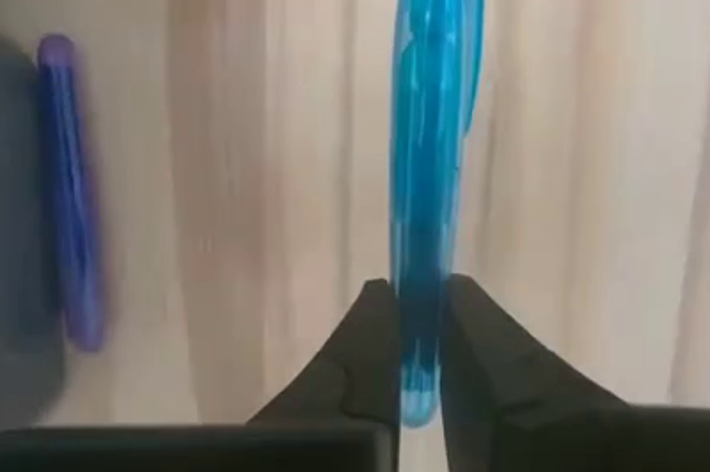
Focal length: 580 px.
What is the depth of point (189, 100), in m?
0.159
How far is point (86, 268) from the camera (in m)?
0.167
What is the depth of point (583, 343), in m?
0.165
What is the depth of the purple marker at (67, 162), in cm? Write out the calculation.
True size ~ 9.2 cm
Edge pixels: (53, 34), (89, 350)
Apparent size = sqrt((89 - 53)**2 + (350 - 34)**2) = 318 px
Distance = focal length * true size / apparent size = 580 * 9.2 / 318 = 16.8 cm
